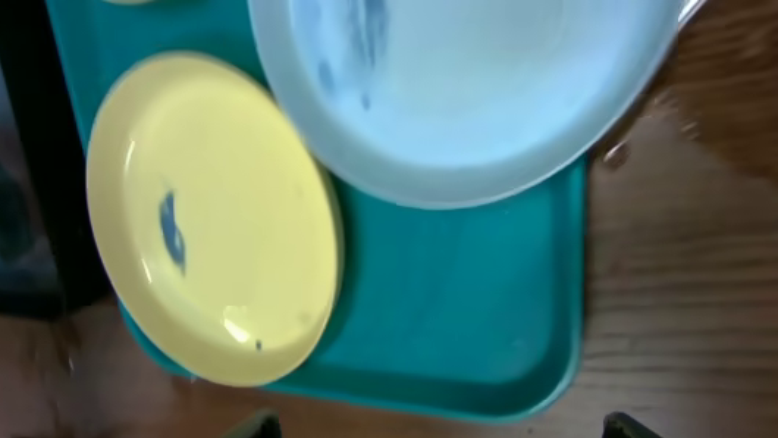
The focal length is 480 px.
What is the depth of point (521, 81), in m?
0.20
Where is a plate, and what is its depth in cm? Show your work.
Pixel: (213, 205)
Edge pixels: (117, 81), (305, 359)
Size in pixels = √((305 − 117)² + (359 − 81)²) = 336 px
Real size ≈ 18.6 cm
Distance = focal length × real size ÷ size in pixels = 480 × 18.6 ÷ 336 = 26.6 cm
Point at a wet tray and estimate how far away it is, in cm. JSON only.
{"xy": [451, 343], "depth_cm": 24.6}
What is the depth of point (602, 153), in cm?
19.7
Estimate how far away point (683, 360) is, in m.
0.20
